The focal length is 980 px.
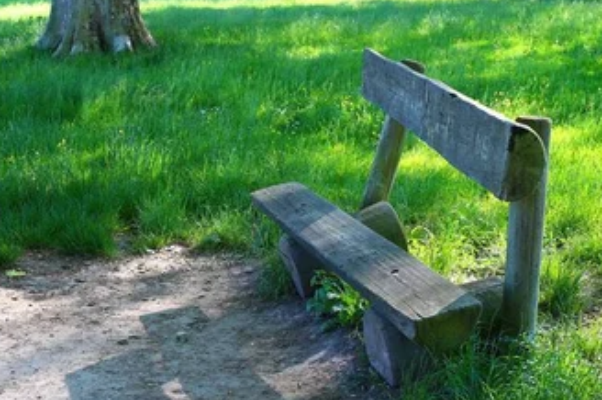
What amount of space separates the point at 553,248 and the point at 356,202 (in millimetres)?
1444

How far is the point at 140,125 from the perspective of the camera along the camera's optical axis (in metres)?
8.45

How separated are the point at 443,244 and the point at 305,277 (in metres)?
0.82

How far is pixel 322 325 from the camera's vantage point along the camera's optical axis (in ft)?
15.9

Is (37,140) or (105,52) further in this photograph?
(105,52)

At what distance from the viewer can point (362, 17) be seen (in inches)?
623

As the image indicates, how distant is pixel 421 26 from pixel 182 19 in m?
4.69

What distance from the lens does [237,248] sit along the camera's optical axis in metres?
6.13

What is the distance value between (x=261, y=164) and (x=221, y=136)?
2.94 feet

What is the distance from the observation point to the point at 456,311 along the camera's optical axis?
3.74 metres

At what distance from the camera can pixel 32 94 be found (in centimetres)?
965

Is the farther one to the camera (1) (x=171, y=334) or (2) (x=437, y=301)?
(1) (x=171, y=334)

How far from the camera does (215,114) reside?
8779mm

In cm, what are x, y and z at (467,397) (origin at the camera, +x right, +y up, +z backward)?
(63, -75, -367)

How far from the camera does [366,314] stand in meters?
4.20

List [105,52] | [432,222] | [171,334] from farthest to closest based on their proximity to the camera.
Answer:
[105,52]
[432,222]
[171,334]

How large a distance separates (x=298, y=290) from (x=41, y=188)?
8.03 feet

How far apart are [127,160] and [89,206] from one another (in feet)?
2.55

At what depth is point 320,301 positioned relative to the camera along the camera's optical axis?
4892 mm

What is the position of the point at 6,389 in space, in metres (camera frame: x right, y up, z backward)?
(-1.29, -0.83, -4.39)

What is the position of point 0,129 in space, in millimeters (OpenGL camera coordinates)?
(-2538, 594, -8612)

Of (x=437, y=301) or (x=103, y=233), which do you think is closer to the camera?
(x=437, y=301)

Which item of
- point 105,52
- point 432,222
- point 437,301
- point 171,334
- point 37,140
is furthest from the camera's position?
point 105,52
